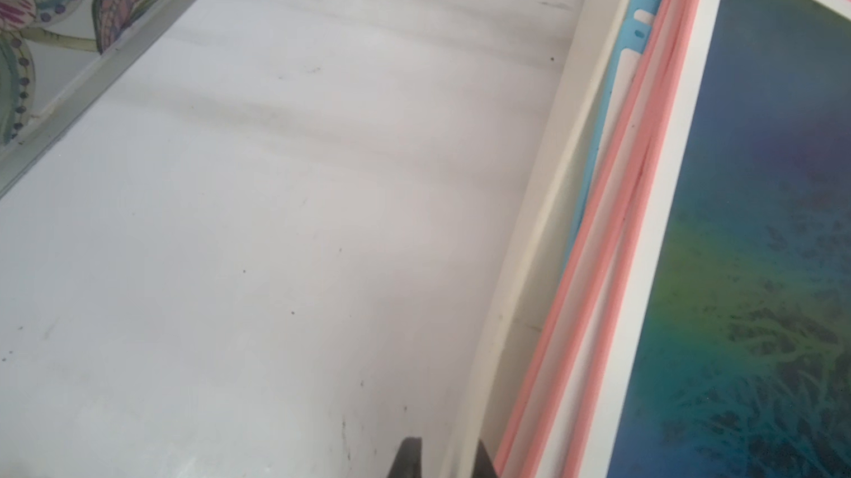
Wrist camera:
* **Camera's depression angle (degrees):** 77
